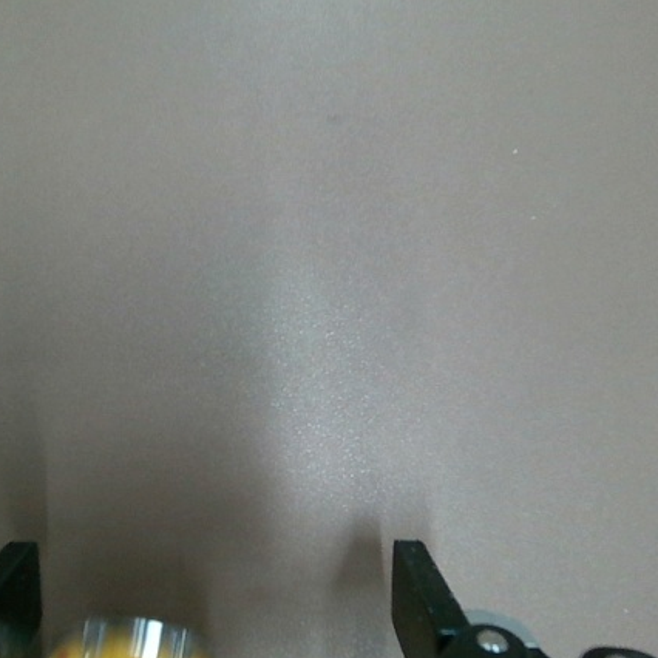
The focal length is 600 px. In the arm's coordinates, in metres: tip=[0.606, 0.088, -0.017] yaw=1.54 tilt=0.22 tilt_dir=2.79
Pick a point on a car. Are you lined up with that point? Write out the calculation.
Car: pixel (127, 657)
Going straight down, the gripper lands at: (217, 552)
Gap right in the picture ≈ -0.021 m
Gap up in the picture ≈ -0.016 m
Picture right, in the arm's axes = (cos(yaw), sin(yaw)) = (cos(1.54), sin(1.54)) = (0.031, 1.000)
Picture up, in the arm's axes = (-sin(yaw), cos(yaw)) = (-1.000, 0.031)
Move = gap right × picture right + gap up × picture up = -0.021 × (0.031, 1.000) + (-0.016) × (-1.000, 0.031) = (0.015, -0.021) m
New position = tip + move = (0.606, 0.088) + (0.015, -0.021) = (0.621, 0.067) m
Length of the move = √(0.015² + (-0.021)²) = 0.026 m
Lined up (within 0.02 m)? 0.026 ≥ 0.02, so no
